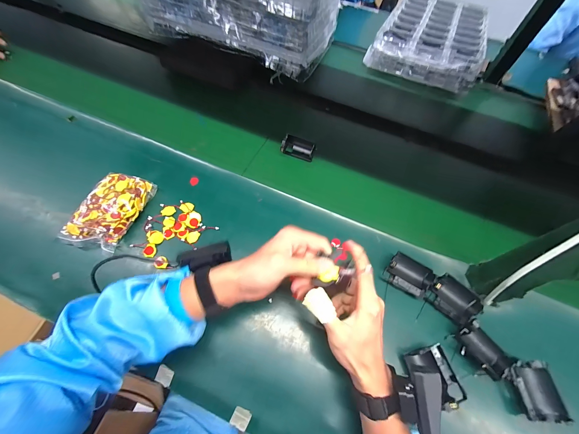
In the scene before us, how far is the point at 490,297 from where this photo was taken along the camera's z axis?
404 mm

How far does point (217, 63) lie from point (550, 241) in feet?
2.519

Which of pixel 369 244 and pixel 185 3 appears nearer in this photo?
pixel 369 244

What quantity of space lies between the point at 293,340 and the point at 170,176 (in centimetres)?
38.6

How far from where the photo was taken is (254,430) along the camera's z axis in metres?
0.326

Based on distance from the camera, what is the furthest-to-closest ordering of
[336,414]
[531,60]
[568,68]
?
[531,60], [568,68], [336,414]

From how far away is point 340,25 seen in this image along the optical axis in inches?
40.81

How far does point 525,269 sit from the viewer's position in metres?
0.331

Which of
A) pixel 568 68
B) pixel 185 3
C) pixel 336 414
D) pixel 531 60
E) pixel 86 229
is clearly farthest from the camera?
pixel 531 60

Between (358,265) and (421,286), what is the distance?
0.190 metres

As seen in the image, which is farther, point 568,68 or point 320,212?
point 568,68

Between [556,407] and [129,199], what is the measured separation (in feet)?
2.367

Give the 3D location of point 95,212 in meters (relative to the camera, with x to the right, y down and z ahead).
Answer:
(-0.327, -0.008, 0.417)

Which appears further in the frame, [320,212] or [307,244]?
[320,212]

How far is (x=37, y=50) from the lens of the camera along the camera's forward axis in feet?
3.561

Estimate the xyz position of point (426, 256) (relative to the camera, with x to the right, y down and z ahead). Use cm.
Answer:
(24.7, 7.0, 44.8)

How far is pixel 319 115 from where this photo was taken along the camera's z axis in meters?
0.767

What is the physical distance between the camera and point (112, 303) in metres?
0.289

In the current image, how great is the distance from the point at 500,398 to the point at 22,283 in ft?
2.384

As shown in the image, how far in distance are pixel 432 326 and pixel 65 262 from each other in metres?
0.608

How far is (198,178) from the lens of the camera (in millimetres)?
496

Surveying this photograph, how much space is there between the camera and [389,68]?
73.5cm

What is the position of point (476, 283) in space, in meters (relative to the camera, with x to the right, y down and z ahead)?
(0.311, 0.111, 0.414)
